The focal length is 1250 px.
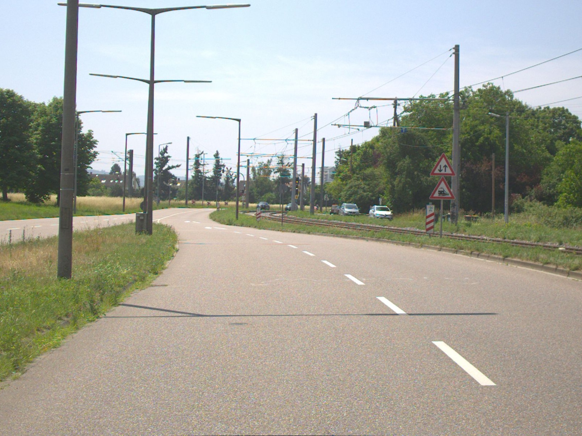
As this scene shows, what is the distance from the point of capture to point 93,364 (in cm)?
1114

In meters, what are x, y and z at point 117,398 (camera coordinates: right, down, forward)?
(-1.29, 1.33, 9.25)

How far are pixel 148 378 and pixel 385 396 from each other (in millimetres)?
2077

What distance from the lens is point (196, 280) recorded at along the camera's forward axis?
22.7 metres

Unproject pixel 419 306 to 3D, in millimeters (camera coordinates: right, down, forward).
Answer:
(1755, 1198, 17114)

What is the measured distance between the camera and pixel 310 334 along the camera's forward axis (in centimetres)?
1359

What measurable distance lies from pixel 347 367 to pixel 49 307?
15.4 feet

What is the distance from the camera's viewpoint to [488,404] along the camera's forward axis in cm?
898

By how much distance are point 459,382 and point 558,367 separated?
1247 millimetres

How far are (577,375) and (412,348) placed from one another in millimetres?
2210

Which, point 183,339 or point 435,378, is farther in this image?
point 183,339

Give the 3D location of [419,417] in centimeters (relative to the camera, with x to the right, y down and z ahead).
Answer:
(88, 136, 859)

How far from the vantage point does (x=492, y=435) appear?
7.91m

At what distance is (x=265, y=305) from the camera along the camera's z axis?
17.4 metres

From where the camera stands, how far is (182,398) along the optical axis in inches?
366

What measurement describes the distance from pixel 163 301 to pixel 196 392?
8.59 metres

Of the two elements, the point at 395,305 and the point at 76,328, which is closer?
the point at 76,328

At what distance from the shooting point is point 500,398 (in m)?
9.36

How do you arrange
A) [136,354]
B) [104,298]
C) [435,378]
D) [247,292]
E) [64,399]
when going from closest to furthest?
[64,399] → [435,378] → [136,354] → [104,298] → [247,292]

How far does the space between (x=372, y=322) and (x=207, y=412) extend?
20.7ft

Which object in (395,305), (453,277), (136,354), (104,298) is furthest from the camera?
(453,277)

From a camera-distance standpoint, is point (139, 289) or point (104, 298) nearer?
point (104, 298)

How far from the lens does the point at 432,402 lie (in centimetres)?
920
